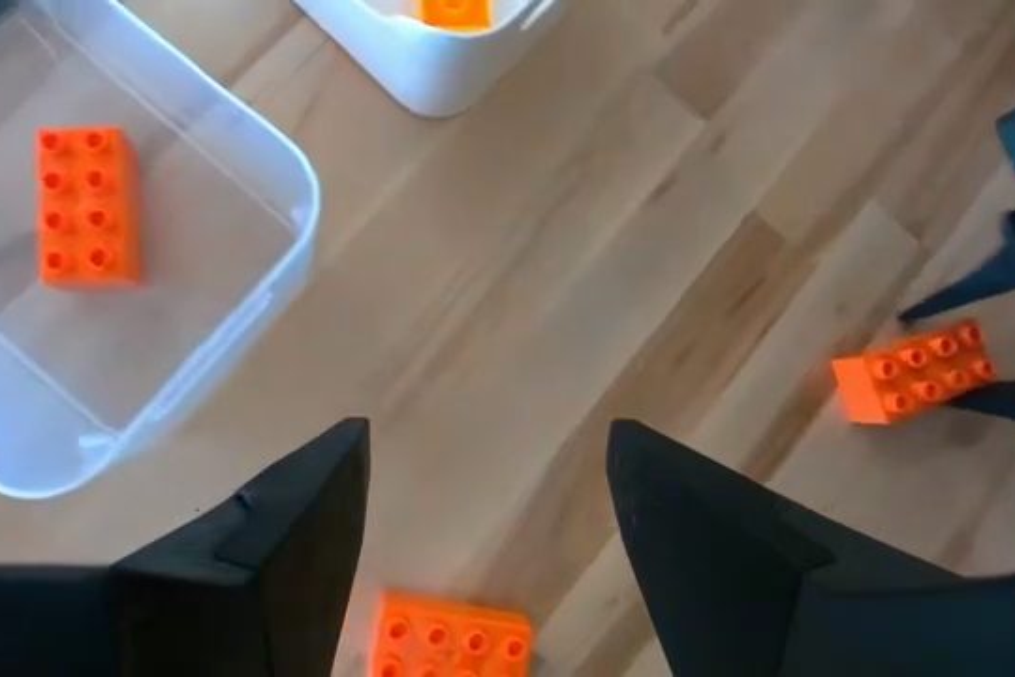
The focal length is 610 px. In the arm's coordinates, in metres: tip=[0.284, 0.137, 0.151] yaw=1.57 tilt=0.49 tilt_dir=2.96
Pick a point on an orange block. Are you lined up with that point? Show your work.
Orange block: at (914, 375)
Spot straight below the gripper: (434, 437)
Gap right in the image ≈ 0.218 m
Gap up in the image ≈ 0.027 m
Image right, in the arm's axes = (cos(yaw), sin(yaw)) = (cos(1.57), sin(1.57)) = (0.001, 1.000)
Image up, in the arm's axes = (-sin(yaw), cos(yaw)) = (-1.000, 0.001)
Move = gap right × image right + gap up × image up = 0.218 × (0.001, 1.000) + 0.027 × (-1.000, 0.001) = (-0.027, 0.218) m
Target = tip + move = (0.284, 0.137) + (-0.027, 0.218) = (0.257, 0.355) m
Distance to move = √((-0.027)² + 0.218²) = 0.220 m
Lined up (within 0.02 m)? 0.220 ≥ 0.02, so no
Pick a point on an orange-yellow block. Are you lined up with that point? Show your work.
Orange-yellow block: at (87, 158)
Spot straight below the gripper: (434, 437)
Gap right in the image ≈ -0.141 m
Gap up in the image ≈ 0.111 m
Image right, in the arm's axes = (cos(yaw), sin(yaw)) = (cos(1.57), sin(1.57)) = (0.001, 1.000)
Image up, in the arm's axes = (-sin(yaw), cos(yaw)) = (-1.000, 0.001)
Move = gap right × image right + gap up × image up = -0.141 × (0.001, 1.000) + 0.111 × (-1.000, 0.001) = (-0.111, -0.141) m
Target = tip + move = (0.284, 0.137) + (-0.111, -0.141) = (0.173, -0.004) m
Distance to move = √((-0.111)² + (-0.141)²) = 0.179 m
Lined up (within 0.02 m)? 0.179 ≥ 0.02, so no
